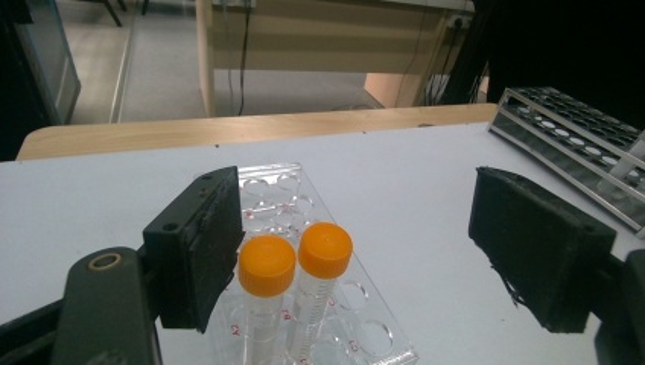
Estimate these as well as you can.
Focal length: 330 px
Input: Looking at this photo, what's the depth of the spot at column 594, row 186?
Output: 40.6 centimetres
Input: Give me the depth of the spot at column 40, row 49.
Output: 117.1 centimetres
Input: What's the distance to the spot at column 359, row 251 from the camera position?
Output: 28.9 centimetres
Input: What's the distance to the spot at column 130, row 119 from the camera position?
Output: 162.7 centimetres
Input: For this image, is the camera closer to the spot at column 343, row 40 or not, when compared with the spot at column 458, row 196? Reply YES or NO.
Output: NO
